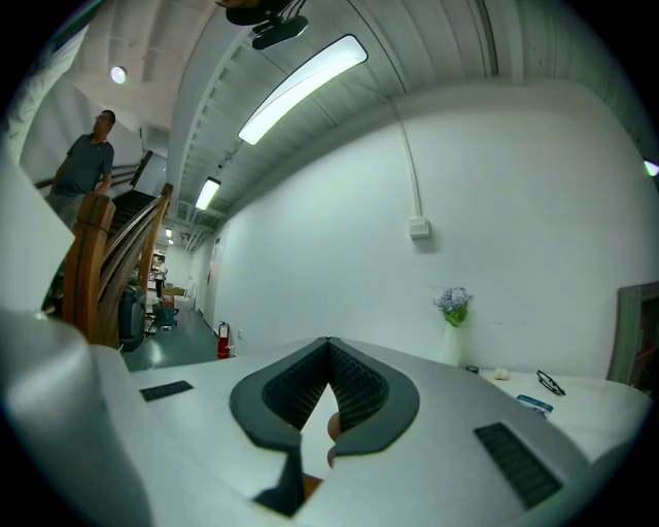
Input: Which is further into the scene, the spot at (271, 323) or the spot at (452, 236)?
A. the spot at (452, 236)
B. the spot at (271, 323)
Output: B
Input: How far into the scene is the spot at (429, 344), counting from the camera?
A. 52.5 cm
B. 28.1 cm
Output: A
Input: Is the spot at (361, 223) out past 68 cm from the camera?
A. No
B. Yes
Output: B
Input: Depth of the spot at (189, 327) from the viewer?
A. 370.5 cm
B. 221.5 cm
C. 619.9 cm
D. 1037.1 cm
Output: B
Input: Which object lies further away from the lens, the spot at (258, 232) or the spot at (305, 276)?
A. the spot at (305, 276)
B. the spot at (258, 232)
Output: B
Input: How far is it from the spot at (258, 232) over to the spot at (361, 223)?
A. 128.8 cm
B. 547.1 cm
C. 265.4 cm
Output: A
